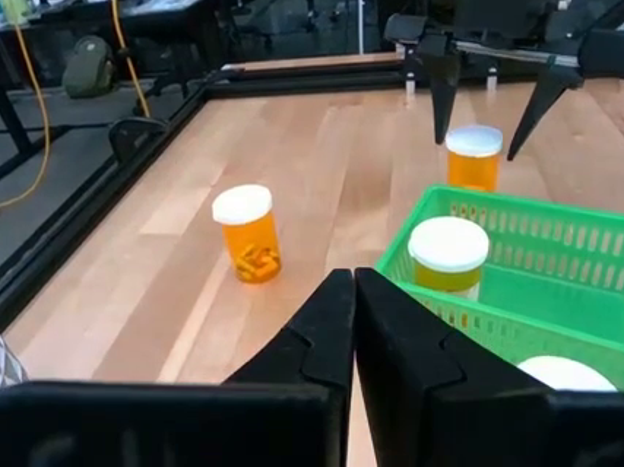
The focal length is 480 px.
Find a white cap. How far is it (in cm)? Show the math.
Position in the image: (449, 242)
Endpoints: (408, 244), (488, 244)
Span in the image = 488 - 408 = 80 px
Real span ≈ 4.6 cm
Depth = focal length * real span / span in the image = 480 * 4.6 / 80 = 27.6 cm
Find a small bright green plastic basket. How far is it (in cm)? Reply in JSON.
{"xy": [579, 301], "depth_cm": 31.5}
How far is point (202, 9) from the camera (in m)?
1.876
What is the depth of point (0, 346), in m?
0.220
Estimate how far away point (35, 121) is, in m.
3.116
